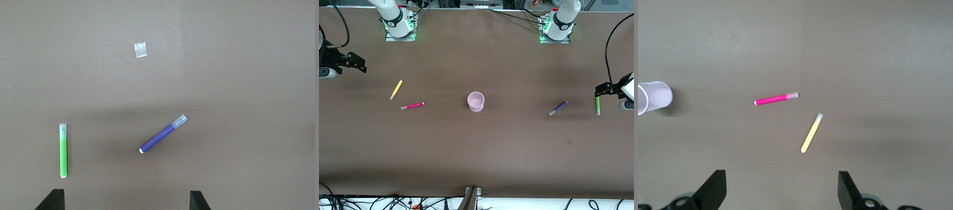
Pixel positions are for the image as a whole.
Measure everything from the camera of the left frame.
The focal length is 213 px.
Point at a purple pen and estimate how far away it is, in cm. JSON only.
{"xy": [162, 134], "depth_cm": 48.5}
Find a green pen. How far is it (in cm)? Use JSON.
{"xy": [63, 151], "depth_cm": 49.5}
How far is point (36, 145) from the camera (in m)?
0.498
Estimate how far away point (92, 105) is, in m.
0.479
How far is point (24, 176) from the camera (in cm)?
51.5
